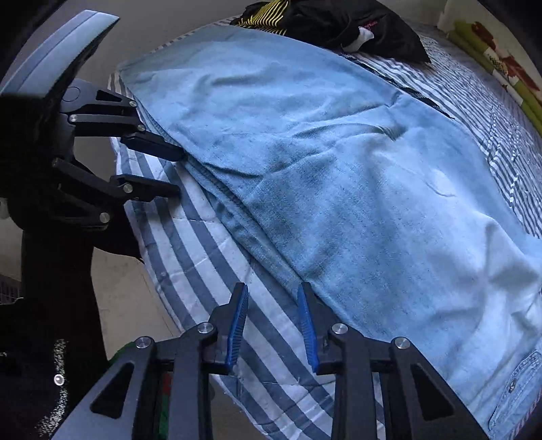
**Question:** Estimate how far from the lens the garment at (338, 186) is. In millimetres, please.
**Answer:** around 138 millimeters

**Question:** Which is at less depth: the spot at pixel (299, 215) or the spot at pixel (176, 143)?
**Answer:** the spot at pixel (299, 215)

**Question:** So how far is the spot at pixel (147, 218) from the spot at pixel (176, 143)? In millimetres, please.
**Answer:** around 74 millimeters

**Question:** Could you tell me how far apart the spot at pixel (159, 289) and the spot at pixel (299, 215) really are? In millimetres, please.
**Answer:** around 116 millimeters

